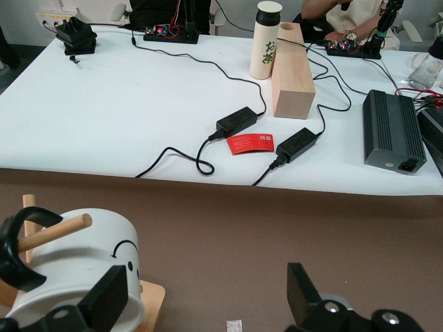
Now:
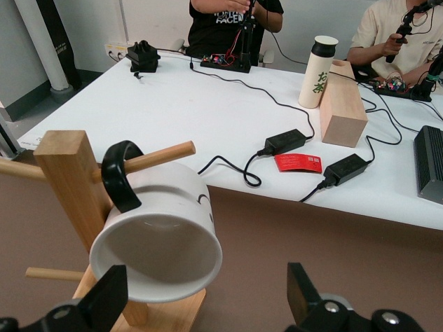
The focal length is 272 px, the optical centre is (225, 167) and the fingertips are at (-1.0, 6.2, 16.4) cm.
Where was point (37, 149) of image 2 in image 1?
out of view
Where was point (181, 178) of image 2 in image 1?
[95, 231]
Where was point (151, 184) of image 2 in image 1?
[60, 248]
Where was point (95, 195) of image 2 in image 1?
out of view
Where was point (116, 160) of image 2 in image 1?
[8, 239]
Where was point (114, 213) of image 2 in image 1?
[19, 290]
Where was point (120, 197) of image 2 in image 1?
[16, 279]
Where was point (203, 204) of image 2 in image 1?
[120, 255]
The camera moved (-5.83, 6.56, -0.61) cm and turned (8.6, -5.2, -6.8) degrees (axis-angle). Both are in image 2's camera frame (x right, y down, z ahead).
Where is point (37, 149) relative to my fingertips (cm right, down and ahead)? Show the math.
In image 1: out of view, so can't triangulate
Depth ~ 16.9 cm
Right of the camera = (x - centre x) * depth / focal length = (37 - 225) * 16.9 / 272 = -11.7 cm
Down from the camera = (y - centre y) * depth / focal length = (149 - 167) * 16.9 / 272 = -1.1 cm
Offset = (right, down, depth) - fingertips = (-11.7, -1.1, 16.9) - (-1.0, 6.2, 16.4) = (-10.7, -7.3, 0.5) cm
Between the fingers? no
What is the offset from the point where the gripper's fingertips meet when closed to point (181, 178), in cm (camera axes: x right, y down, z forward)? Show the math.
In image 1: (95, 231)
Lens distortion: small
Corrected for the turn = (95, 231) rotated by (-8.6, 5.2, 6.8) degrees = (110, 258)
Parallax in y = 258 - 178 = 80 px
Pixels from centre = 258 - 167 = 91 px
Depth = (focal length * move down - pixels from centre * move ahead) / parallax = (272 * 6.56 - 91 * (-0.61)) / 80 = (1784.32 - (-55.51)) / 80 = 1839.83 / 80 = 23.0 cm
Right of the camera = (x - centre x) * depth / focal length = (181 - 225) * 23.0 / 272 = -3.7 cm
Down from the camera = (y - centre y) * depth / focal length = (178 - 167) * 23.0 / 272 = 0.9 cm
Offset = (right, down, depth) - fingertips = (-3.7, 0.9, 23.0) - (-1.0, 6.2, 16.4) = (-2.7, -5.3, 6.6) cm
Between the fingers? no
